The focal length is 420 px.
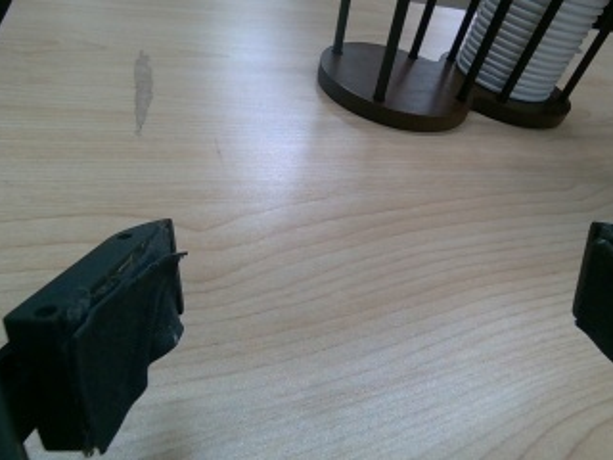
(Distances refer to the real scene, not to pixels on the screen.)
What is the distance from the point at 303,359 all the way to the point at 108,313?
78mm

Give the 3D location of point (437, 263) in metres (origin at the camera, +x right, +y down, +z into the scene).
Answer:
(0.056, 0.014, 0.173)

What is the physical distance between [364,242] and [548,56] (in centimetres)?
20.8

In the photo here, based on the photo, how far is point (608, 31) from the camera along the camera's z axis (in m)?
0.272

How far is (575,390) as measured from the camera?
0.454 ft

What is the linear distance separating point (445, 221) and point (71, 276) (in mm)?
164

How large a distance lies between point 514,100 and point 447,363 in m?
0.229

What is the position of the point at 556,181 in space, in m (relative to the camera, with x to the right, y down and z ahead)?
(0.151, -0.030, 0.241)

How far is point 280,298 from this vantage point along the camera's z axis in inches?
5.77

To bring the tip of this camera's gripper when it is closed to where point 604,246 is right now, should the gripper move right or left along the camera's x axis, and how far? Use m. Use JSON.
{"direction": "right", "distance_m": 0.040}

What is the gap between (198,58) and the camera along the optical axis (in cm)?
26.9

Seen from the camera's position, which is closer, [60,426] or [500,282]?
[60,426]

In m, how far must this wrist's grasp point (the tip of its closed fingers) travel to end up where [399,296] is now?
0.050

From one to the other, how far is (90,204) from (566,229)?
8.72 inches

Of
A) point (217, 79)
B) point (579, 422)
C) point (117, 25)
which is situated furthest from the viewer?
point (117, 25)

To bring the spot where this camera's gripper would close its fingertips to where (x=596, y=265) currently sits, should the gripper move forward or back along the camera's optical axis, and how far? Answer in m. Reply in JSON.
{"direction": "back", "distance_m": 0.034}

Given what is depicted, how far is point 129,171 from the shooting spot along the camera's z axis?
7.11 inches

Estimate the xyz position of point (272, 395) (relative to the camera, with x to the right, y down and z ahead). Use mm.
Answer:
(-10, 48, 121)

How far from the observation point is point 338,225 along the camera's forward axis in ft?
0.587

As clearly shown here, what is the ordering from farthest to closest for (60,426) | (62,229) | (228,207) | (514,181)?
(514,181), (228,207), (62,229), (60,426)

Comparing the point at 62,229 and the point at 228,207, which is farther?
the point at 228,207

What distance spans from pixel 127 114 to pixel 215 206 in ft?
0.258

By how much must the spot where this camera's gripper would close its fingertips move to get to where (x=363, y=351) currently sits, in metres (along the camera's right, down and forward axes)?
(0.001, 0.033, 0.024)

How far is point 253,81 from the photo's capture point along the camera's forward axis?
261 mm

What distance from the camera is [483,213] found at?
0.669 feet

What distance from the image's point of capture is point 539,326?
6.16 inches

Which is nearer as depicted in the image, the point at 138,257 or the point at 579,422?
the point at 138,257
